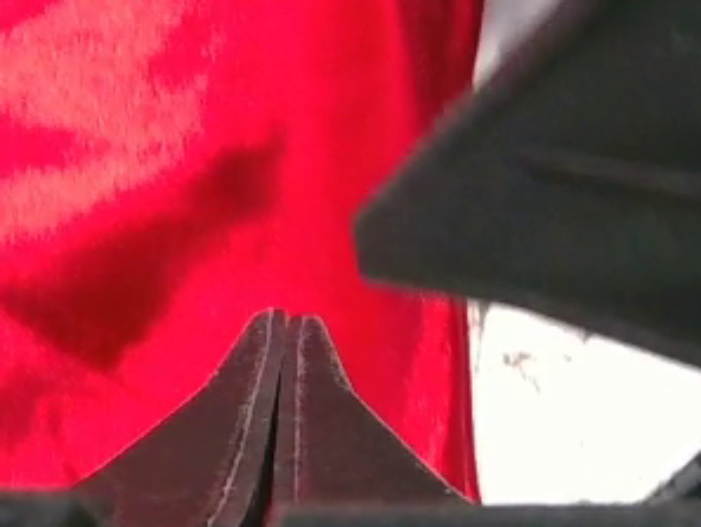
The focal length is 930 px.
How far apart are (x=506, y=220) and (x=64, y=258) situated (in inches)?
3.73

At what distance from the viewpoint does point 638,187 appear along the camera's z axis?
11.2cm

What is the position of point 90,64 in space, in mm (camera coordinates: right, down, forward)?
(-51, -39, 179)

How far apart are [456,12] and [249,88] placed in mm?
45

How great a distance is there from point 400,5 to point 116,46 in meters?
0.06

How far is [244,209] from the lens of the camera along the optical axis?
19.2 centimetres

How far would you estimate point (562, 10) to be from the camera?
0.11 metres

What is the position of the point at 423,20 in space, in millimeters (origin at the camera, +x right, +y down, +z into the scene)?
(15, -50, 187)

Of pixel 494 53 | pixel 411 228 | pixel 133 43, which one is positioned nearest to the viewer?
pixel 411 228

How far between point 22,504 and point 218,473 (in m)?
0.05

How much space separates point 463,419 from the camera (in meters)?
0.21

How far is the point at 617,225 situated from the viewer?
0.393ft

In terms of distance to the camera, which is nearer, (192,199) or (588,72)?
(588,72)

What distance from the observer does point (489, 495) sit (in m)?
0.23

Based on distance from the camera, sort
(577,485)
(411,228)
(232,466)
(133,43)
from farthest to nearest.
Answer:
(577,485) → (133,43) → (411,228) → (232,466)

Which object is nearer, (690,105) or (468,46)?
(690,105)

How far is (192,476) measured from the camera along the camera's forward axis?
85 millimetres

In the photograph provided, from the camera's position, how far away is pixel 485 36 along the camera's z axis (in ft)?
0.66

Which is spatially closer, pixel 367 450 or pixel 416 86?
pixel 367 450

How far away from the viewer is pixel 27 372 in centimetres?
18.8

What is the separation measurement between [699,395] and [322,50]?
133mm

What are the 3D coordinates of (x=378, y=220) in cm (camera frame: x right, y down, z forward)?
(0.4, -0.6, 13.9)
